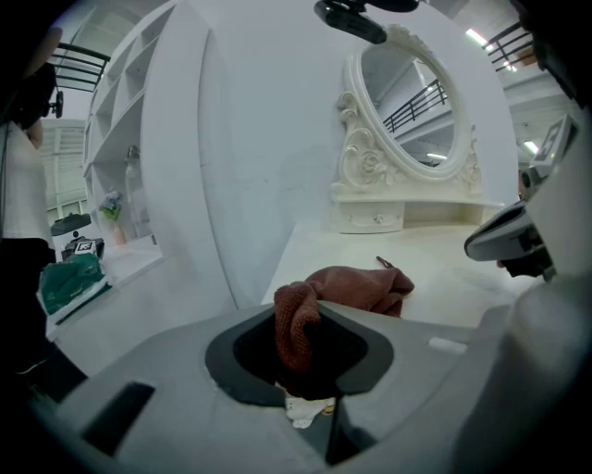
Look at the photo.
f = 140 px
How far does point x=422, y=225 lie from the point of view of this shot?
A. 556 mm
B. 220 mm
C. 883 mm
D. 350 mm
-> D
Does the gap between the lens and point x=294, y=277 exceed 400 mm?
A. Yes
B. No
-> B
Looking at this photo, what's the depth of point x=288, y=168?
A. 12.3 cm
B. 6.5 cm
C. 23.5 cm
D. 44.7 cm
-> D
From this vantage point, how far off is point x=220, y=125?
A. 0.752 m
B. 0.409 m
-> B
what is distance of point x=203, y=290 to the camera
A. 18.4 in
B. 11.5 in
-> A
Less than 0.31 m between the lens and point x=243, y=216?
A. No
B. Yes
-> A
